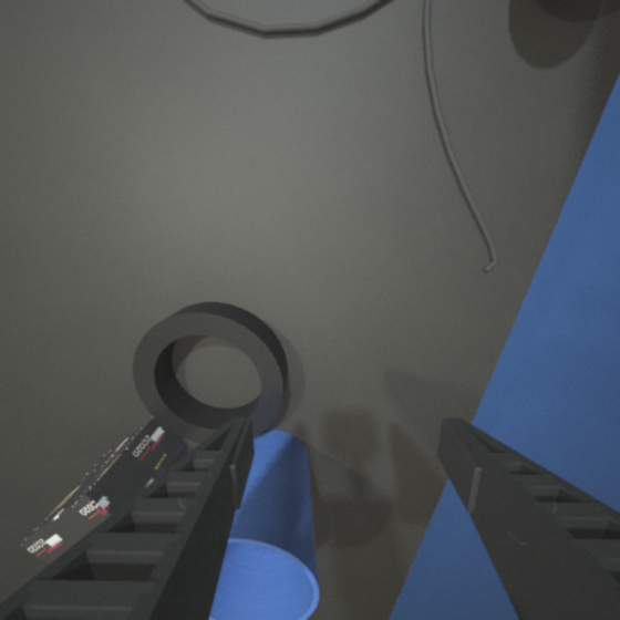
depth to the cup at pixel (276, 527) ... 15.3 centimeters
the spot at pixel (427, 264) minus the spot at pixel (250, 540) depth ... 4.0 centimeters
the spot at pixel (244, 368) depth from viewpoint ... 21.7 centimeters
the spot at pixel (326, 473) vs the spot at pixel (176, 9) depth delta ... 9.5 centimeters
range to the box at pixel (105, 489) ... 17.6 centimeters
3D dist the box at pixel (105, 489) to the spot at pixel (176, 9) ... 28.2 centimeters
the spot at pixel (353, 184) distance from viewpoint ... 17.1 centimeters
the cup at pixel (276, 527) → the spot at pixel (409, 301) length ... 15.7 centimeters
